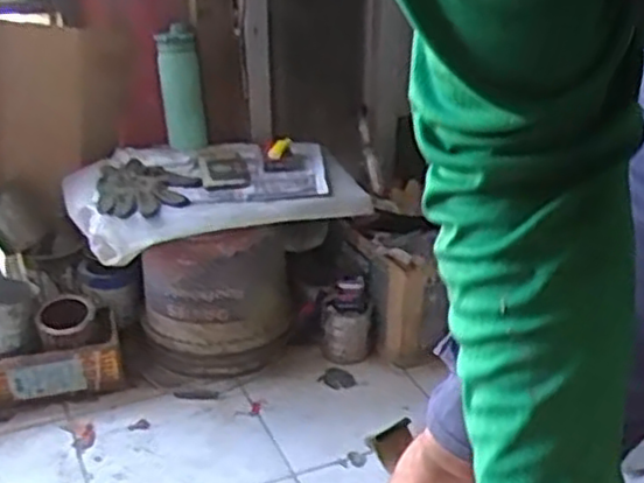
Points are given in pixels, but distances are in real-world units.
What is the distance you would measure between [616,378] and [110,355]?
1.190 m

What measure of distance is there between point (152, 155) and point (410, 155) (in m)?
0.594

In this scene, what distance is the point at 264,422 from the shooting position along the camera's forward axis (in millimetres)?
1389

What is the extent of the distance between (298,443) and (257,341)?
0.263 metres

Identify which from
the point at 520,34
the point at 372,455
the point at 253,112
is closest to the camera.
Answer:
the point at 520,34

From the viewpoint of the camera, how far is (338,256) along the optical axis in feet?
5.223

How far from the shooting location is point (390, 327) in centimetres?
152.6

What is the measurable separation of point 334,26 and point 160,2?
0.327m

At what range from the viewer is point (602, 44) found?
0.341m

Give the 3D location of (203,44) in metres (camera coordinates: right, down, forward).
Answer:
(-0.220, -0.364, 1.625)

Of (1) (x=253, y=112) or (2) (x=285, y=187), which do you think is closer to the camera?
(2) (x=285, y=187)

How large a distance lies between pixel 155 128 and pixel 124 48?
15.9cm

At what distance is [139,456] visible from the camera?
1291 millimetres

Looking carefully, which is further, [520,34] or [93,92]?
[93,92]

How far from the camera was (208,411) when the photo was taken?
4.694ft

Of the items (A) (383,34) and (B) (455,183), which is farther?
(A) (383,34)

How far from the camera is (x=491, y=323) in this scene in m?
0.367

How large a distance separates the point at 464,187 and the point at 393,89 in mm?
1460

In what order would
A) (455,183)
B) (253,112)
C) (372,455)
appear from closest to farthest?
(455,183), (372,455), (253,112)

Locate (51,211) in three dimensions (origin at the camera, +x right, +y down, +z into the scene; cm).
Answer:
(-53.8, -5.4, 170.4)

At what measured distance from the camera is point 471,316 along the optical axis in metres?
0.379

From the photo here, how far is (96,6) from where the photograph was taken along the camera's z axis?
1530 mm

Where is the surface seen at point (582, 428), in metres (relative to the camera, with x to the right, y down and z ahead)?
(0.116, 0.083, 0.351)
